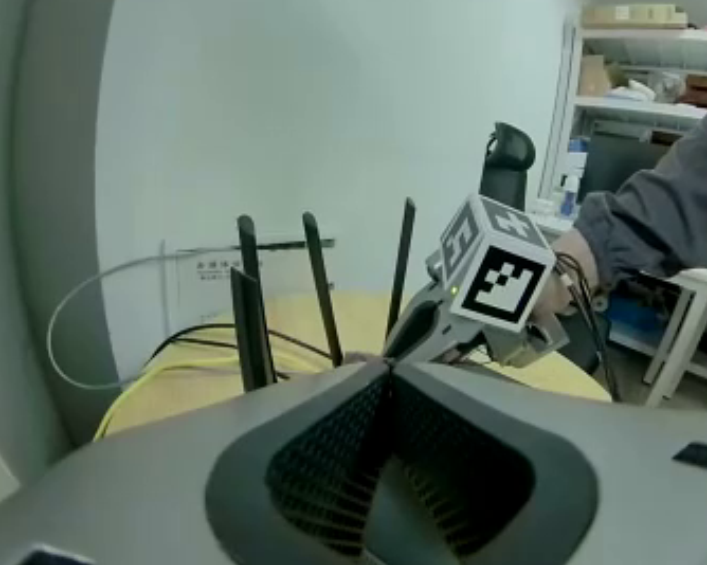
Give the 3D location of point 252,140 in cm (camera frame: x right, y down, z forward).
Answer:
(-16.4, -21.5, 46.2)

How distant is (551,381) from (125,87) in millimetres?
701

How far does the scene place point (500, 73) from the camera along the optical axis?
0.73m

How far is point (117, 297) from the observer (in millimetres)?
449

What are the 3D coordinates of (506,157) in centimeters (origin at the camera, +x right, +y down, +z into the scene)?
(58.4, -45.9, 105.7)

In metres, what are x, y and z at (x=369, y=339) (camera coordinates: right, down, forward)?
(0.023, 0.086, 0.491)

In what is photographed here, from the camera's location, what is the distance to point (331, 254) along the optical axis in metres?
0.65

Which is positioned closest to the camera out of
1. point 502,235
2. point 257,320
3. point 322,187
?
point 257,320

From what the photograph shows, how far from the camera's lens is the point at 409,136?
2.088 feet

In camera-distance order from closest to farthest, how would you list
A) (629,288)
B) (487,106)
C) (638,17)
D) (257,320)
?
(257,320)
(487,106)
(638,17)
(629,288)

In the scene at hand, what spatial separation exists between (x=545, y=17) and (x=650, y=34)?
0.64 m

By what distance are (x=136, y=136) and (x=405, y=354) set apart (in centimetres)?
43.4

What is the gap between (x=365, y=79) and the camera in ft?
1.69

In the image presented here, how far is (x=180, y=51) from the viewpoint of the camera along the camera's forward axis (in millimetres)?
343

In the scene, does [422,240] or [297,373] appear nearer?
[297,373]

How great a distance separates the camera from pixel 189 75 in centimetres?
36.6

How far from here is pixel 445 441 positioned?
0.08 meters

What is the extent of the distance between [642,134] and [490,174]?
1.62 m

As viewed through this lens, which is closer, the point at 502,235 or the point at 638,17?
the point at 502,235

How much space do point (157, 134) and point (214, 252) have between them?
19.9cm

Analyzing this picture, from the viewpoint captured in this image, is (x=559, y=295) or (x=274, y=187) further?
(x=274, y=187)

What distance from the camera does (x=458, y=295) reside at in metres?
0.22

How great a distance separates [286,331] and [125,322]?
25.9 cm
